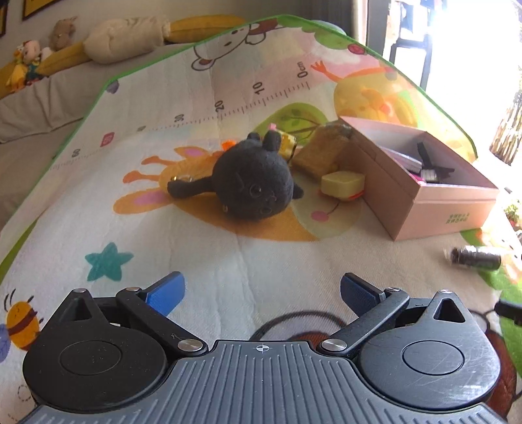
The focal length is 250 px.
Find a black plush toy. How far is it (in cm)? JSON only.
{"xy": [251, 178], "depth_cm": 19.8}
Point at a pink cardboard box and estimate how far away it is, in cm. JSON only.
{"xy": [410, 208], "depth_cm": 19.7}
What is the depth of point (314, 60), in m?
0.45
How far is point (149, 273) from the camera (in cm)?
17.5
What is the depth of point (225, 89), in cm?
51.4
